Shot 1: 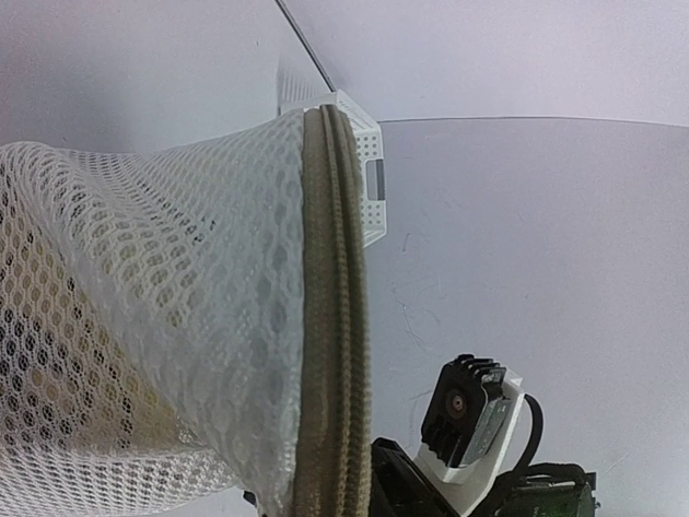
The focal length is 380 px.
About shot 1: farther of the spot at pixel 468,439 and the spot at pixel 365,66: spot at pixel 365,66
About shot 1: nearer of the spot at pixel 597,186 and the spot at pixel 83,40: spot at pixel 83,40
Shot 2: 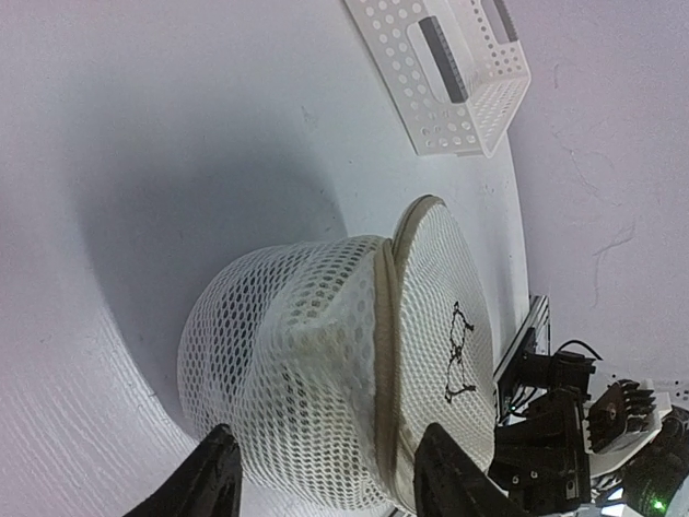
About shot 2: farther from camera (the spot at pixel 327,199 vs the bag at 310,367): spot at pixel 327,199
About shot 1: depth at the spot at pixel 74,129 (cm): 17.6
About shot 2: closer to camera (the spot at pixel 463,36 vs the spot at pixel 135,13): spot at pixel 135,13
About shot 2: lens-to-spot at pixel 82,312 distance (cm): 16.1
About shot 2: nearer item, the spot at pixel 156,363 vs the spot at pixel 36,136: spot at pixel 36,136
